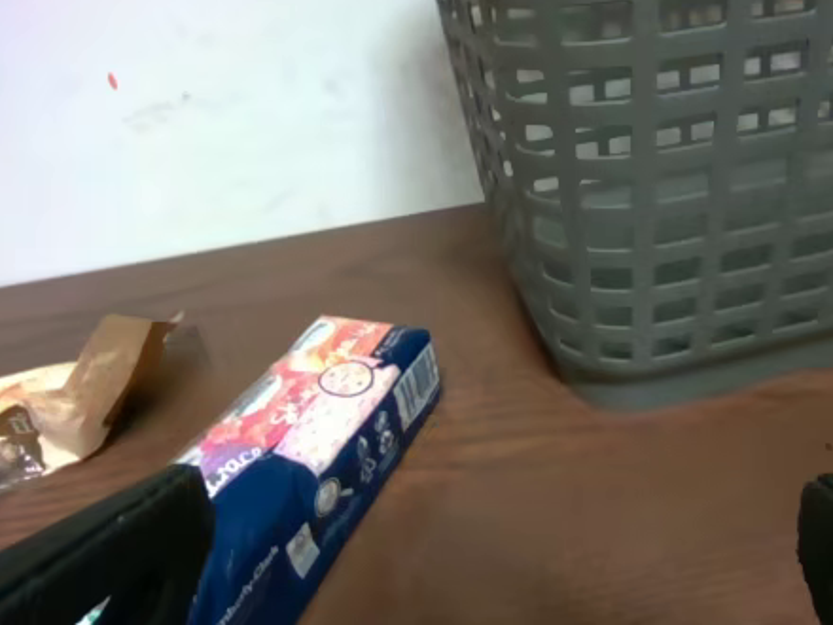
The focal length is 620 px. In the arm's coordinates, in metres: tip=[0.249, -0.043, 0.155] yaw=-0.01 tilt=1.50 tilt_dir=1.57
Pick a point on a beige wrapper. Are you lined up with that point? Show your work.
Beige wrapper: pixel (17, 425)
Going straight down, the gripper lands: below the picture
Gap right in the picture ≈ -0.296 m
Gap up in the picture ≈ 0.195 m
Picture right, in the arm's axes = (cos(yaw), sin(yaw)) = (cos(-0.01), sin(-0.01)) = (1.000, -0.010)
Picture up, in the arm's axes = (-sin(yaw), cos(yaw)) = (0.010, 1.000)
Move = gap right * picture right + gap up * picture up = -0.296 * (1.000, -0.010) + 0.195 * (0.010, 1.000) = (-0.294, 0.198) m
New position = tip + move = (0.249, -0.043) + (-0.294, 0.198) = (-0.045, 0.155) m
Length of the move = sqrt((-0.294)^2 + 0.198^2) = 0.354 m
Lined up (within 0.02 m)? 0.354 >= 0.02, so no
